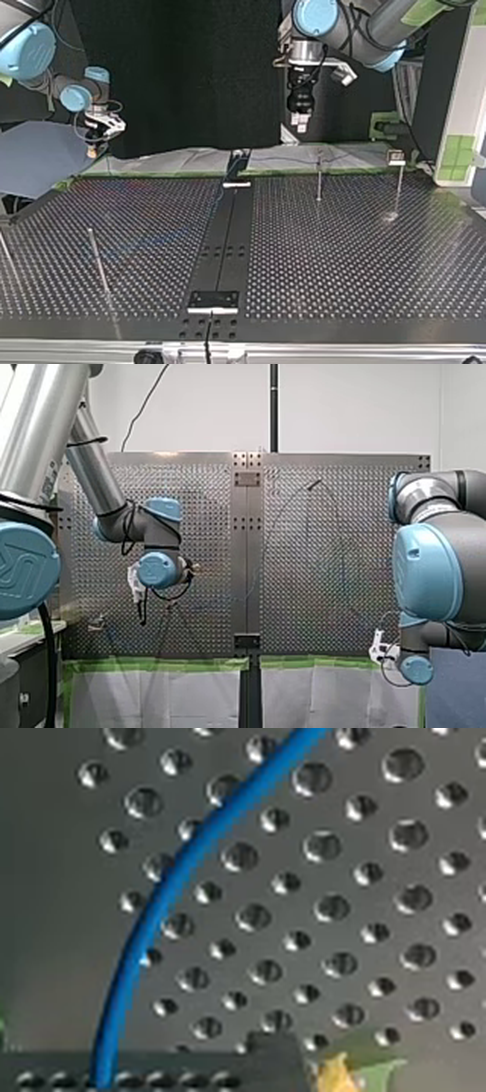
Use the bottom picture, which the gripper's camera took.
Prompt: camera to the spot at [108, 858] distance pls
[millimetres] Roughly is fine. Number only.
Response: 272

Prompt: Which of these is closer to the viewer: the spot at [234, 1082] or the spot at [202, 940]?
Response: spot at [234, 1082]

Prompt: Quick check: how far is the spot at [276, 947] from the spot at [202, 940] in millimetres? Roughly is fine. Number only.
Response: 20

